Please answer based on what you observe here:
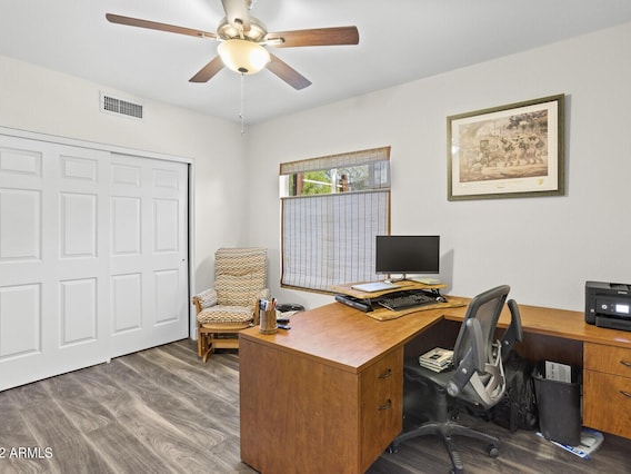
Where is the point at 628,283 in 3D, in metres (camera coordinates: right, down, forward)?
(2.07, 0.31, 2.19)

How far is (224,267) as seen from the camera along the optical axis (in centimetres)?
403

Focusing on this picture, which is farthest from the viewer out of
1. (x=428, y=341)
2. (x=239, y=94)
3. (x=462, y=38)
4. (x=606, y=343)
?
(x=239, y=94)

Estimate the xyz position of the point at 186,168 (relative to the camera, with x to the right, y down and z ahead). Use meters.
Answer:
(-1.49, -0.79, 4.05)

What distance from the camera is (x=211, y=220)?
13.8 feet

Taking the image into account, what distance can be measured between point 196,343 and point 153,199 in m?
1.66

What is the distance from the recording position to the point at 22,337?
2.97 m

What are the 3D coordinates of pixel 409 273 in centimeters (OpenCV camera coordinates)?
(78, 30, 283)

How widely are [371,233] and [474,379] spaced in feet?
6.01

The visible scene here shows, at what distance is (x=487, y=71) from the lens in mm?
2720

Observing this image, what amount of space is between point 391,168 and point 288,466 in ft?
8.20

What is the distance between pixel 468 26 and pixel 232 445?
305 centimetres

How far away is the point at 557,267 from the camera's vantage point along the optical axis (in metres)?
2.45

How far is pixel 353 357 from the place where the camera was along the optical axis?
155 centimetres

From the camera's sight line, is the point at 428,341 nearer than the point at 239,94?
Yes

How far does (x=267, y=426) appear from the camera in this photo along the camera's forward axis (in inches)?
70.8

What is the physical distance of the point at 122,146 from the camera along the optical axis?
346 cm

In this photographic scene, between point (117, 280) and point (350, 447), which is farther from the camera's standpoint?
point (117, 280)

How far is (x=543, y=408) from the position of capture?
2.13m

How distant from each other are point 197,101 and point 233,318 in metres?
2.29

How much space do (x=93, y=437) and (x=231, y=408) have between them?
2.75 feet

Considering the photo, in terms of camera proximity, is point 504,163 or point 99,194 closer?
point 504,163

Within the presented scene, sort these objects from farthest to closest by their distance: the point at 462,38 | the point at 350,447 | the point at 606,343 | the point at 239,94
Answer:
the point at 239,94
the point at 462,38
the point at 606,343
the point at 350,447
